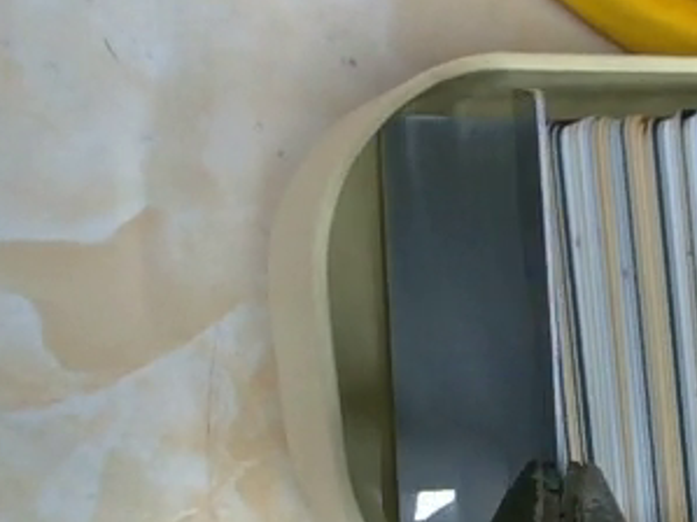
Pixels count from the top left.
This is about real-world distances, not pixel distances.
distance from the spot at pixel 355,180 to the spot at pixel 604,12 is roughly 7.3 cm
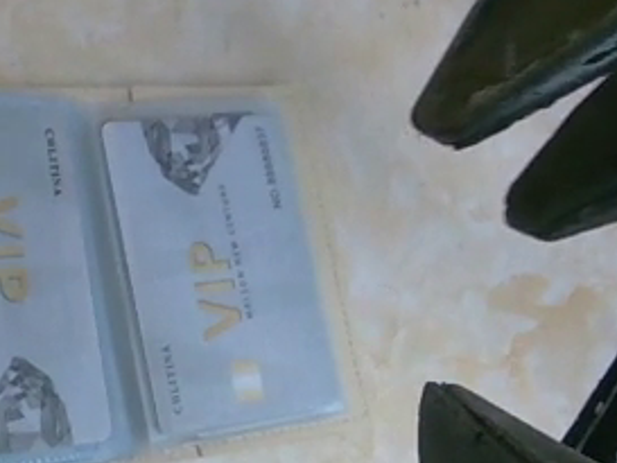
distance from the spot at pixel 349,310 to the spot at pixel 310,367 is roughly 3.2 cm
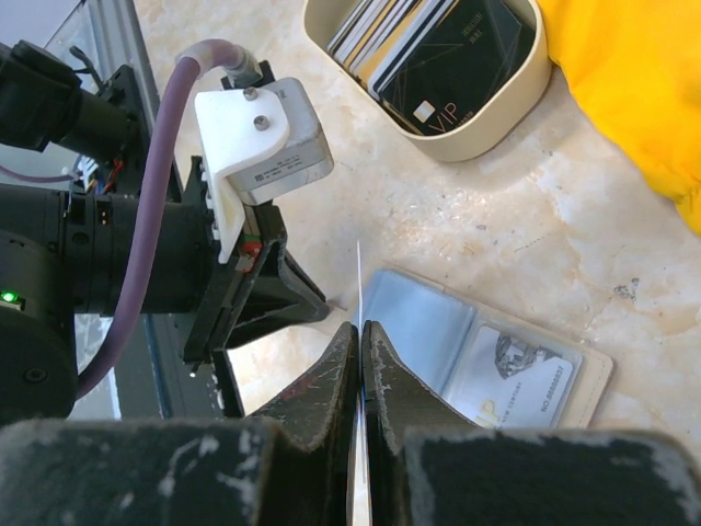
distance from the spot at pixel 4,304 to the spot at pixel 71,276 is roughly 6.5 cm
